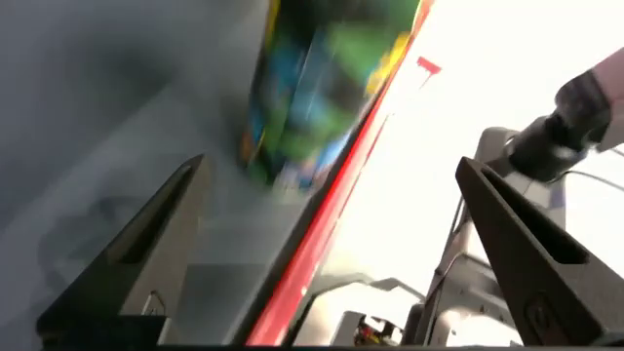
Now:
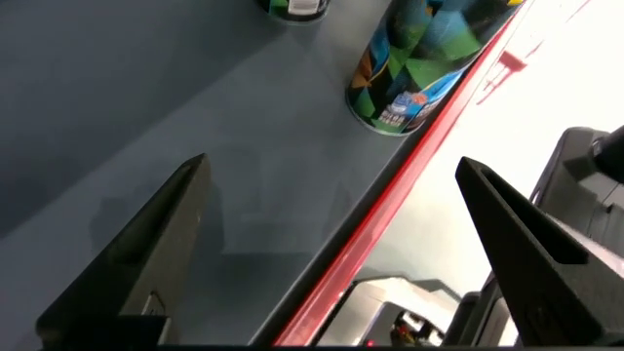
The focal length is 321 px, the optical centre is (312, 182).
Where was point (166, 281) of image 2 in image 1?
on the gripper
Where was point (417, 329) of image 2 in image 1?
[380, 329]
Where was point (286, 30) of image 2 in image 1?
[164, 86]
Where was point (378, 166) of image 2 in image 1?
[280, 236]
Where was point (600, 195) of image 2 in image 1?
[517, 193]
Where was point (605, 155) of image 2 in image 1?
[517, 155]
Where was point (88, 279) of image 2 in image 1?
on the gripper
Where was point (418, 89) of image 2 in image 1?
[304, 158]
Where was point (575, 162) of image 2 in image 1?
[494, 163]
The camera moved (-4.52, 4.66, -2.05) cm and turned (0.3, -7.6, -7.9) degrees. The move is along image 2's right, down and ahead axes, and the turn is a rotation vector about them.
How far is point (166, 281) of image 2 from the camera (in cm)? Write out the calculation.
Same point in image 1: it moves with the camera, so can't triangulate
Depth by eye ~ 8.6 cm
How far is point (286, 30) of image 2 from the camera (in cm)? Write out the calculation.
Same point in image 1: (164, 86)
Lens distortion: small
Corrected for the turn = (164, 86) rotated by (-0.3, 7.6, 7.9) degrees = (226, 77)
Disparity in x = 226 - 286 = -60 px
Pixels from centre = 226 - 312 = -86 px
Depth = (focal length * move right - pixels from centre * move ahead) / disparity = (321 * (-4.52) - (-86) * (-2.05)) / (-60) = (-1450.92 - 176.3) / (-60) = -1627.22 / (-60) = 27.1 cm
